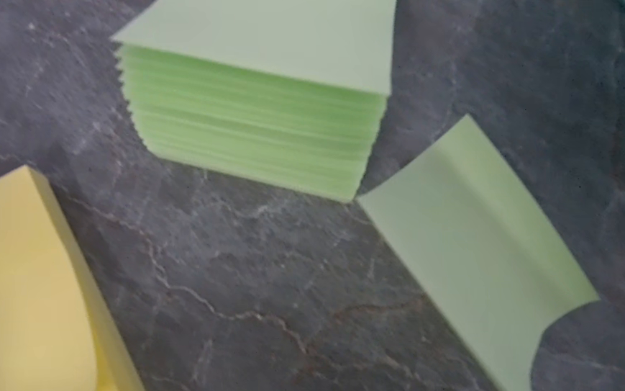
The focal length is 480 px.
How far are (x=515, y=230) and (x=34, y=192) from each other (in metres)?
0.120

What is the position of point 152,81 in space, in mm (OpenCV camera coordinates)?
(-31, -20, 94)

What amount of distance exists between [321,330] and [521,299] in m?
0.050

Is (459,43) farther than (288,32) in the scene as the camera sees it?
Yes

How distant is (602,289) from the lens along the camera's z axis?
12.8 cm

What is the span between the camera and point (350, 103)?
9.2 cm

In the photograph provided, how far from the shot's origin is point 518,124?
5.28 inches

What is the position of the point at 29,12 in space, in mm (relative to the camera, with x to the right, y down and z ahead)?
(-76, -45, 128)

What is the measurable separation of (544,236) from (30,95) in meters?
0.136

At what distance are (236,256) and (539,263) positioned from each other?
0.249 ft

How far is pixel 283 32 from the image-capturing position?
10.2 cm

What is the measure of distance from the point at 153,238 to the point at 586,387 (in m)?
0.113

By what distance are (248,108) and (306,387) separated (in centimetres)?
6.4

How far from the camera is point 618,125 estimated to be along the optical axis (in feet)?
0.448

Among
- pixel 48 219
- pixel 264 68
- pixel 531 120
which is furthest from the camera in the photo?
pixel 531 120

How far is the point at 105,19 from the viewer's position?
5.09 inches

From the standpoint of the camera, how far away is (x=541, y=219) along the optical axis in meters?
0.129

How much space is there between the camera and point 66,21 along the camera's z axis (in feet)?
0.420

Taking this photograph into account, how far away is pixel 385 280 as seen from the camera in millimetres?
123

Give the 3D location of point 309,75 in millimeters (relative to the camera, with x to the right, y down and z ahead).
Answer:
(-1, -20, 92)

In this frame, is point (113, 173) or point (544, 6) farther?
point (544, 6)

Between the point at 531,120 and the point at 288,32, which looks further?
the point at 531,120

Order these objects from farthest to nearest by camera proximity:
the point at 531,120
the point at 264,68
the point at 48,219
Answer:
the point at 531,120 → the point at 48,219 → the point at 264,68
